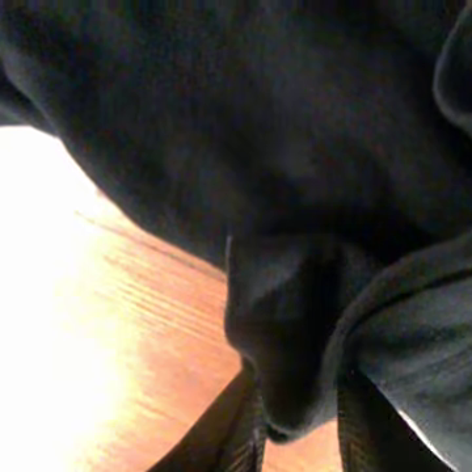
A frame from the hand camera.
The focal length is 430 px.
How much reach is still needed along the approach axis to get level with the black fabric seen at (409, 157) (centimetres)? roughly 1.8 centimetres
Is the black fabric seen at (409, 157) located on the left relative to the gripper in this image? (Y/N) N
